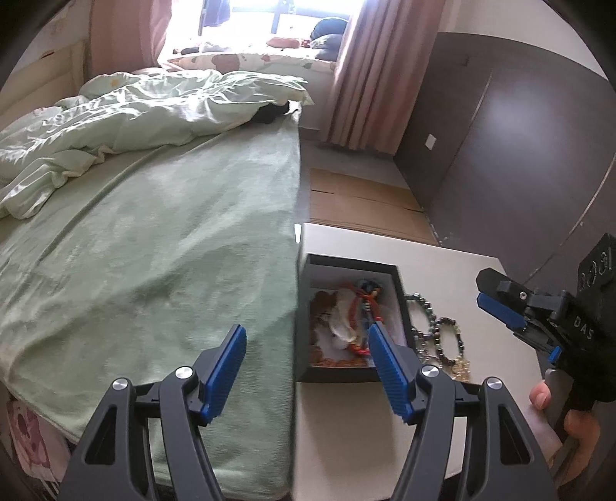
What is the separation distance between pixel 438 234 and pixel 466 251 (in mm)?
248

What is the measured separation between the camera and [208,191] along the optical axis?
1.199ft

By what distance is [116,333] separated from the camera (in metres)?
0.19

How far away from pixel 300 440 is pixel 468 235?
3.522 ft

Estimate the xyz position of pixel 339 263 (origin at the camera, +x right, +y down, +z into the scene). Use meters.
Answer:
(0.033, 0.000, 0.248)

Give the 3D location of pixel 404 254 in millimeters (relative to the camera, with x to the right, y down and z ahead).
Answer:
(154, -15, 357)

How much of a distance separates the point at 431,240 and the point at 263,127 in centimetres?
98.5

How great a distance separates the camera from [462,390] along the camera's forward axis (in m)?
0.06

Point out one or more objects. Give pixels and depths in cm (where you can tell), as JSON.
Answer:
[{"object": "bed", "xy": [162, 231], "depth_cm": 29.0}, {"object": "crumpled quilt", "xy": [126, 111]}]

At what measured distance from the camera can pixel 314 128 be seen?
154.8 cm

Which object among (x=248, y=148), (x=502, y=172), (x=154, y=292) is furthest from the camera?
(x=502, y=172)

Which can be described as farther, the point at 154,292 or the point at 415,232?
the point at 415,232

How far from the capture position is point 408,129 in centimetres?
140.5

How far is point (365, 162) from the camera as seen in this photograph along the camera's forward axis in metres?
1.54

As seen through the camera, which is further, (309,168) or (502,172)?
(309,168)

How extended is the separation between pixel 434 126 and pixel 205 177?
1.38 m

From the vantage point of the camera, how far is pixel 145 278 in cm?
23.9

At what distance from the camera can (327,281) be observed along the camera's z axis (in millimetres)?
257
